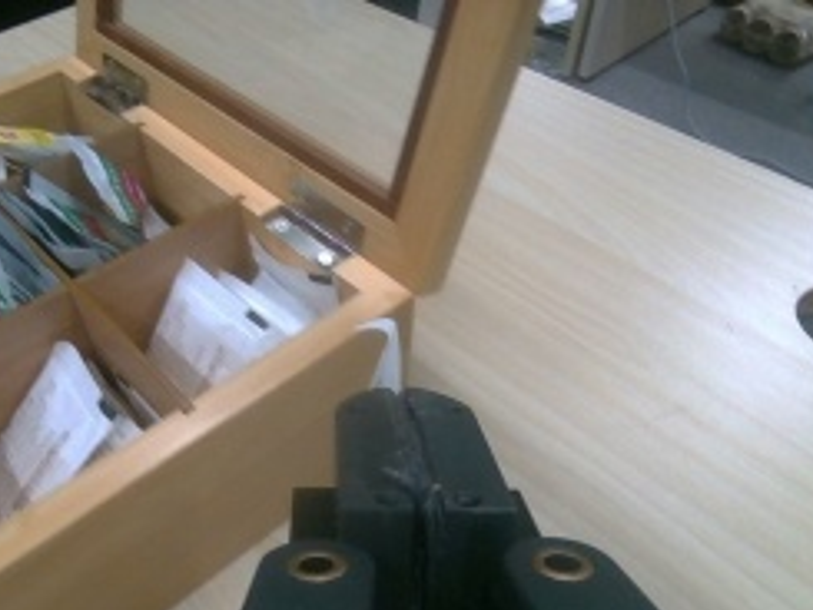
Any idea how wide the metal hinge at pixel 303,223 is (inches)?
0.7 inches.
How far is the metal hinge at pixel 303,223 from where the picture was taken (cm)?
25.6 centimetres.
